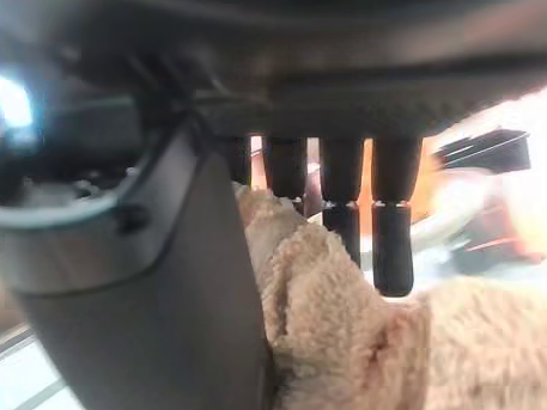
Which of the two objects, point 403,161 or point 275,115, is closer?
point 275,115

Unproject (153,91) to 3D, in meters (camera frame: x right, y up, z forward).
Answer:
(-0.016, 0.015, 0.051)

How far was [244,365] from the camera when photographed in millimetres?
61

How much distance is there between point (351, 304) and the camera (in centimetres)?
7.5

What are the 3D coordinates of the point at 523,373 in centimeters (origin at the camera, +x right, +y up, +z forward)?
(5.5, -3.7, 7.2)

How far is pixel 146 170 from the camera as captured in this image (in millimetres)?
46

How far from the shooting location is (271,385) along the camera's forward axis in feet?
0.234

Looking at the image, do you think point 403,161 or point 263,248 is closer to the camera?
point 263,248

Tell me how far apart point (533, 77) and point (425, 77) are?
0.016 meters

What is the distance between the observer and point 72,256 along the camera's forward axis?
4.4 centimetres

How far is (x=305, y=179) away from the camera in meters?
0.144

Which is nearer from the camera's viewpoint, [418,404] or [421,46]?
[421,46]

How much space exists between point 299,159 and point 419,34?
3.65 inches

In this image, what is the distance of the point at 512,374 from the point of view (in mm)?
72

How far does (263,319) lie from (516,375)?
0.185 ft

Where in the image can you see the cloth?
(467, 395)

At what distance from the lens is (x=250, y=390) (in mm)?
63
